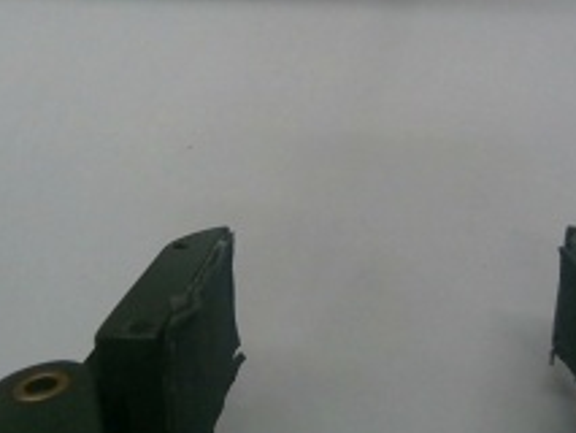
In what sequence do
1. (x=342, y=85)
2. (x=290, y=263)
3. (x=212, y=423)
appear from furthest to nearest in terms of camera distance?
(x=342, y=85) > (x=290, y=263) > (x=212, y=423)

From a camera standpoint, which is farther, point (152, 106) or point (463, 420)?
point (152, 106)

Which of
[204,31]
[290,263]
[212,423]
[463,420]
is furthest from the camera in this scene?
[204,31]

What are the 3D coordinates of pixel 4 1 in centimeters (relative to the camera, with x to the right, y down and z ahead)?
(-10.2, -7.8, 22.6)

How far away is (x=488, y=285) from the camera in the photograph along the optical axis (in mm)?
124

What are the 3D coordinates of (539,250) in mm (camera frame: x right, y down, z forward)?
(56, 7, 126)

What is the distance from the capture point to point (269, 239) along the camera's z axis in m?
0.142

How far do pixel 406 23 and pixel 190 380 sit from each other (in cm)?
13.6

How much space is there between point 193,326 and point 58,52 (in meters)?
0.154

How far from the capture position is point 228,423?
0.391ft

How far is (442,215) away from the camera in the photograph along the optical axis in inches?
5.35

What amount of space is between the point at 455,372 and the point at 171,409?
2.58 inches

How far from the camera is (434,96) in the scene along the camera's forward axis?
0.157 m

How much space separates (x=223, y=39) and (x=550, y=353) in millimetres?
134

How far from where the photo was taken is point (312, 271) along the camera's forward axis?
0.442 feet

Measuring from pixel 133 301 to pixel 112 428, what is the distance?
0.052ft

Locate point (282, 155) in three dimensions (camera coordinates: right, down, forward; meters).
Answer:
(-0.001, -0.016, 0.156)

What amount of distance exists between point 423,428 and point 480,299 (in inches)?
1.19

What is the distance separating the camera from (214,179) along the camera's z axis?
156 millimetres

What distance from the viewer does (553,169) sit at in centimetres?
13.6

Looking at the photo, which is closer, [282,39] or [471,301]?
[471,301]

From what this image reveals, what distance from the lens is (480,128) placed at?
148 mm
